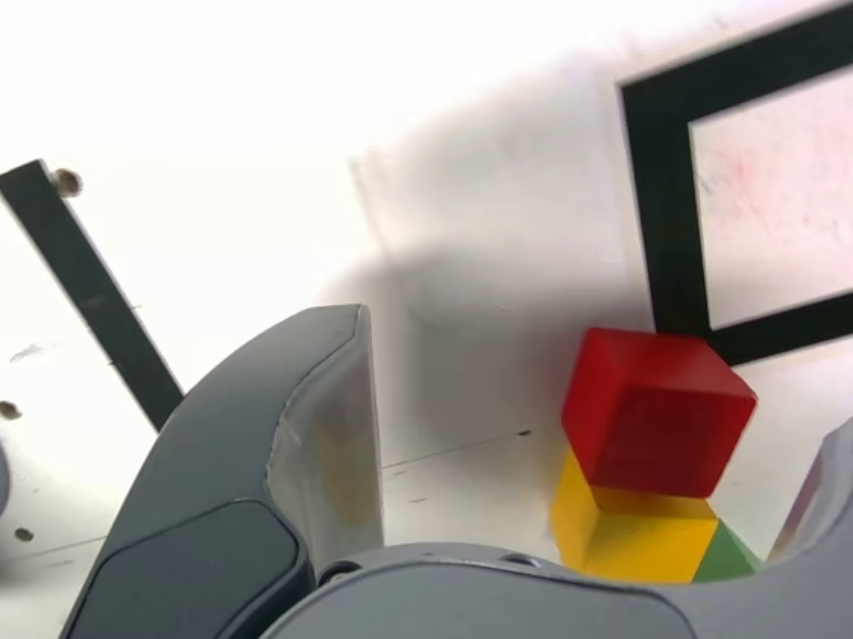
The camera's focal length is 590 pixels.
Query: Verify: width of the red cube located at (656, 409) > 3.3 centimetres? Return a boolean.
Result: true
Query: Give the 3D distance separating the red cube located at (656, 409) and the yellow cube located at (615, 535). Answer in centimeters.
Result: 4.8 centimetres
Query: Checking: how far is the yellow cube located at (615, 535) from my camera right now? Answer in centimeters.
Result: 19.4 centimetres
